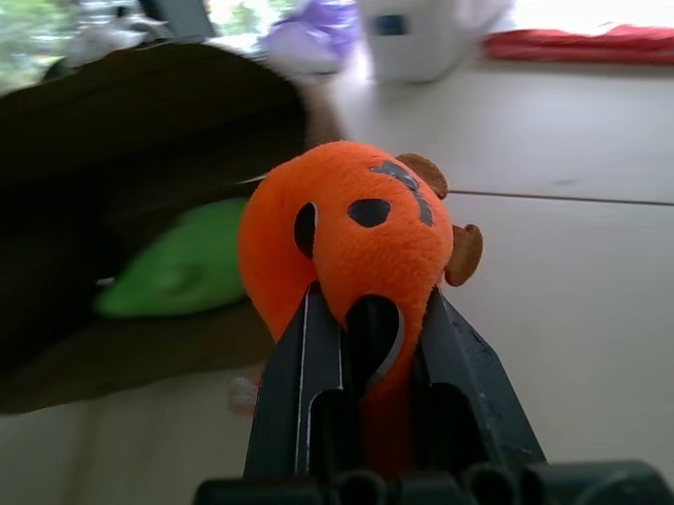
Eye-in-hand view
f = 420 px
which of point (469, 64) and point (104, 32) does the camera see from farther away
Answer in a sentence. Point (104, 32) is the more distant one.
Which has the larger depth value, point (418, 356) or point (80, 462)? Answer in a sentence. My answer is point (80, 462).
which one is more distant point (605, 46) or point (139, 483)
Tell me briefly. point (605, 46)
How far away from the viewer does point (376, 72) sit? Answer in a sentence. Point (376, 72) sits about 42.6 cm away.
